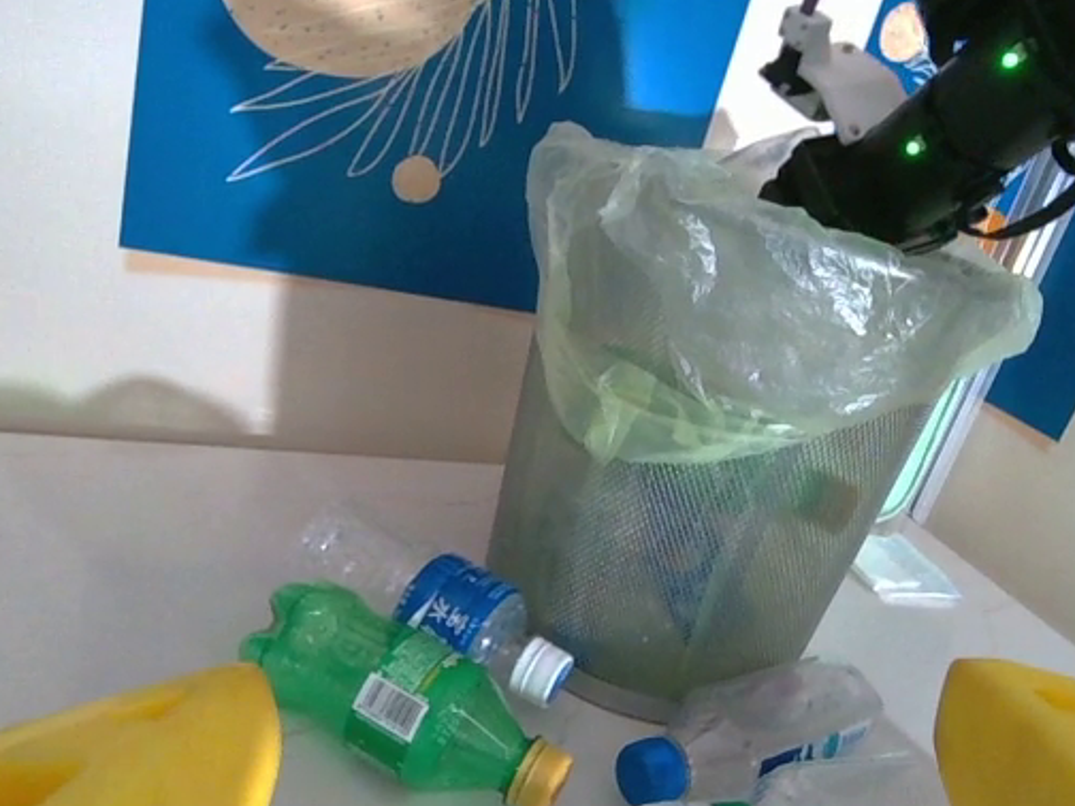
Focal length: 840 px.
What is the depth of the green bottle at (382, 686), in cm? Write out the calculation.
Actual span ≈ 15.2 cm
Edges: (274, 619), (556, 796)
Span in pixels = √((556 - 274)² + (796 - 619)²) = 333 px
Depth = focal length × actual span / span in pixels = 840 × 15.2 / 333 = 38.3 cm
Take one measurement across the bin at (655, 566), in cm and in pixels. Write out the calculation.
Actual span ≈ 20.6 cm
Edges: (497, 506), (849, 565)
Span in pixels = √((849 - 497)² + (565 - 506)²) = 357 px
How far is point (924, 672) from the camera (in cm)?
59.7
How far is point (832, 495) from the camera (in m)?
0.429
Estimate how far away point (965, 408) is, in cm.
91.2
